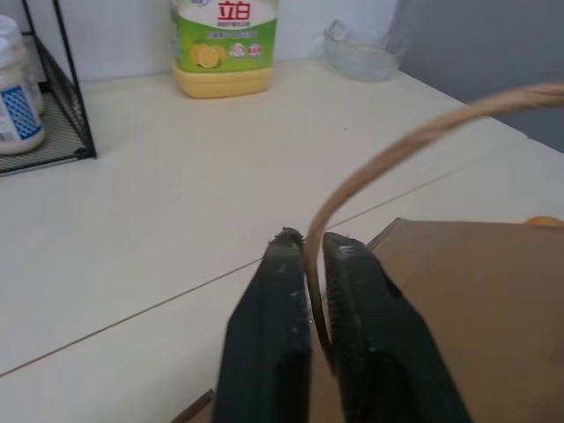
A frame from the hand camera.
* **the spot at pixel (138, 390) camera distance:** 20.7 cm
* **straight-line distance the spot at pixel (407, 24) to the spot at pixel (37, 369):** 86.3 cm
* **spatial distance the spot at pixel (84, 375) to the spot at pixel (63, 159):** 23.7 cm
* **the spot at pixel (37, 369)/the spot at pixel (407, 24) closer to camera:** The spot at pixel (37, 369)
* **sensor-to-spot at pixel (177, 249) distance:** 29.1 cm
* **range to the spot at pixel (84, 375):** 20.9 cm
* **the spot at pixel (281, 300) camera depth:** 6.6 cm
